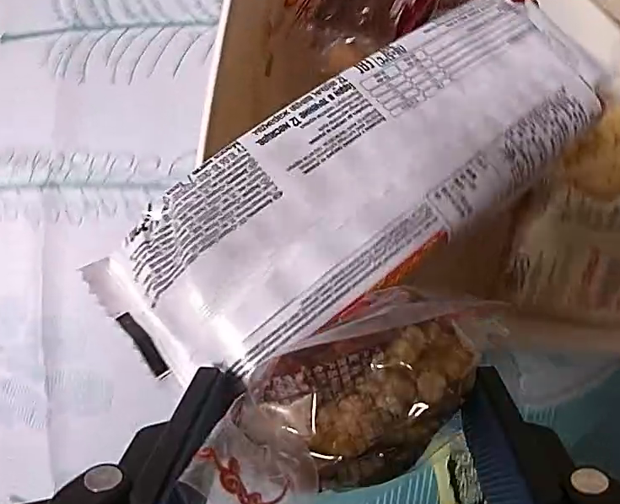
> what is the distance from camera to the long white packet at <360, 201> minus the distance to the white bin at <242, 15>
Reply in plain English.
That's about -1.7 in.
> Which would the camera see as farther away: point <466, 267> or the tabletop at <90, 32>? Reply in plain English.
The tabletop at <90, 32> is farther.
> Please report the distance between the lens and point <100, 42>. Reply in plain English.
Its depth is about 9.5 in.
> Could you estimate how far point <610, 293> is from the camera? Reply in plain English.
The camera is 7.9 in from point <610, 293>.
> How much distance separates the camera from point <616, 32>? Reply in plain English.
Roughly 9.6 in.
